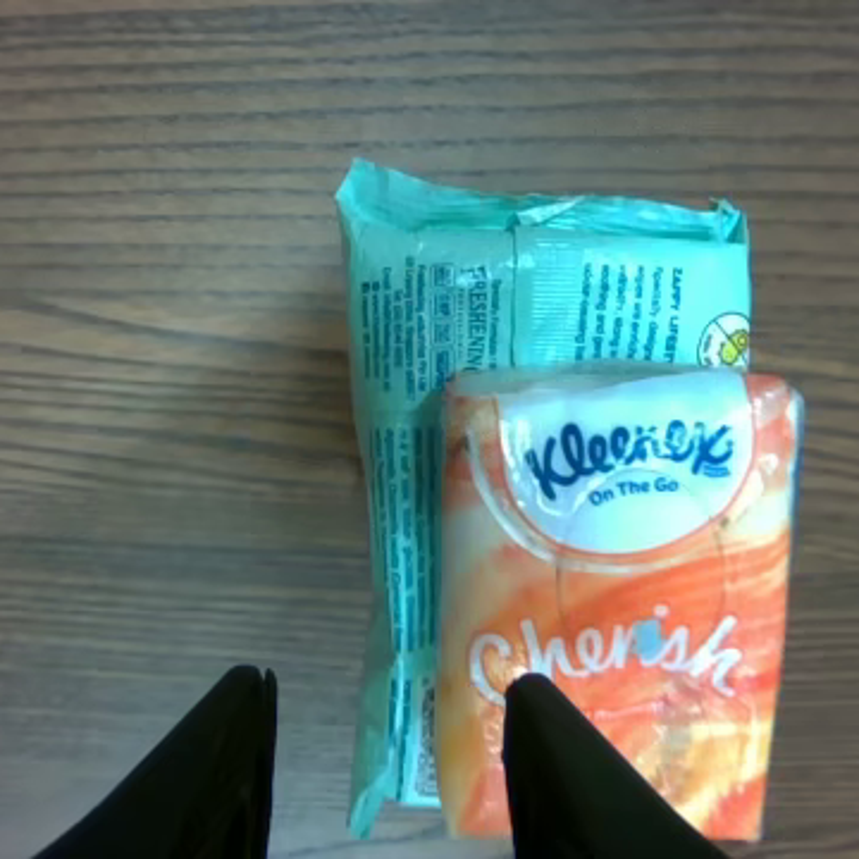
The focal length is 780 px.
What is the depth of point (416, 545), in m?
0.135
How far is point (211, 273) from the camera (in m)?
0.235
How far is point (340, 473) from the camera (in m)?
0.243
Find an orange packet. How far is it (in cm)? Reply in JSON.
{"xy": [619, 464], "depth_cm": 11.2}
